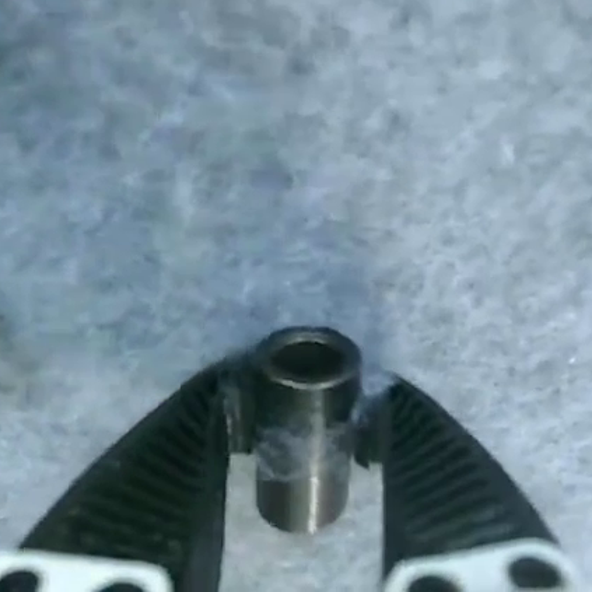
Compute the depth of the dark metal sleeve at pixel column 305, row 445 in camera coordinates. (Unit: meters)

about 0.109m

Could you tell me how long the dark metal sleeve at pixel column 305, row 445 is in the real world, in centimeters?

about 3.7cm

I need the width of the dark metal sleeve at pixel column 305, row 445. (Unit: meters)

about 0.017m

